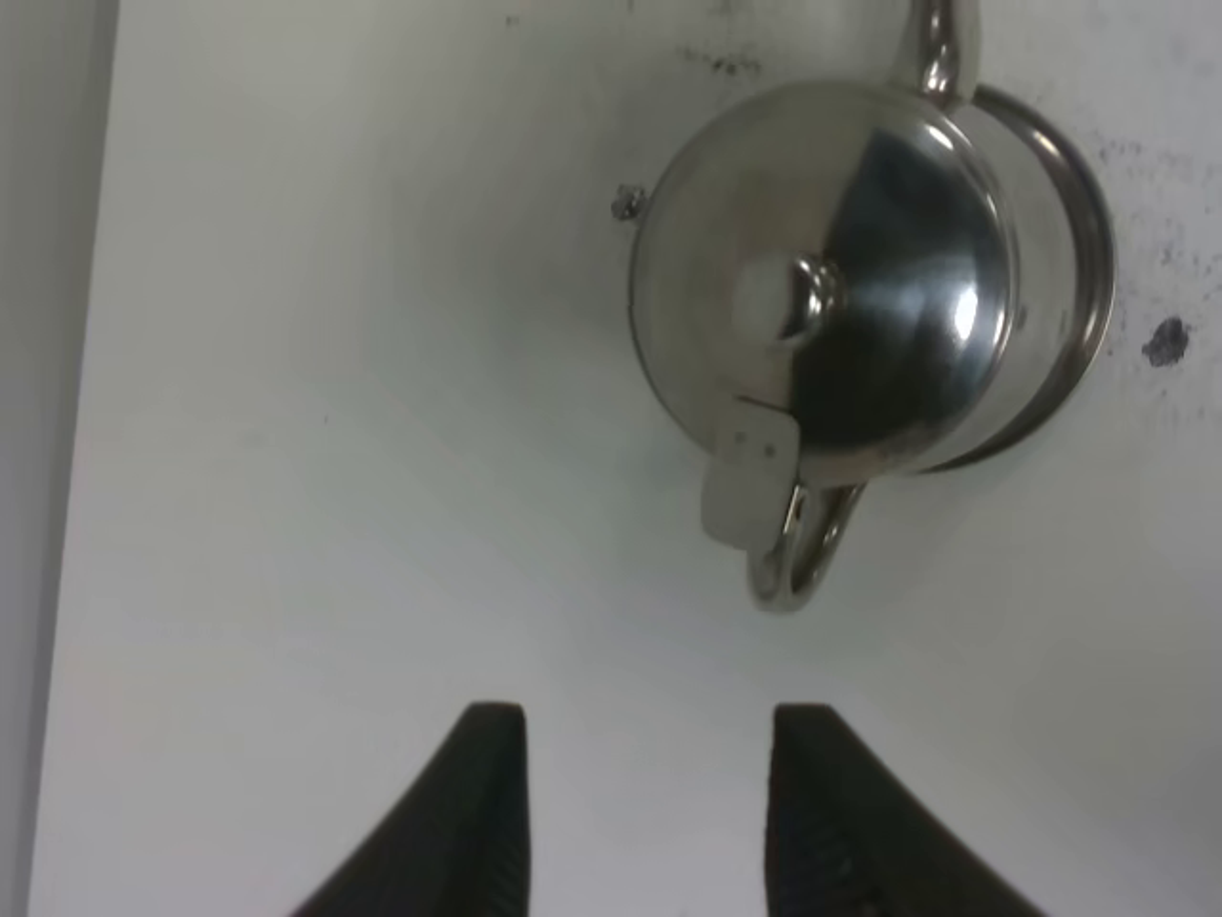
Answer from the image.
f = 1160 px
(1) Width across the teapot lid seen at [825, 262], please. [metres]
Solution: roughly 0.073 metres
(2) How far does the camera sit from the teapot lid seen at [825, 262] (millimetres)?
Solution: roughly 209 millimetres
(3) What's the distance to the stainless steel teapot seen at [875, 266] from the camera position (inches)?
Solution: roughly 8.2 inches
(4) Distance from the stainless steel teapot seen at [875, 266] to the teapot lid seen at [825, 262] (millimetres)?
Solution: roughly 9 millimetres
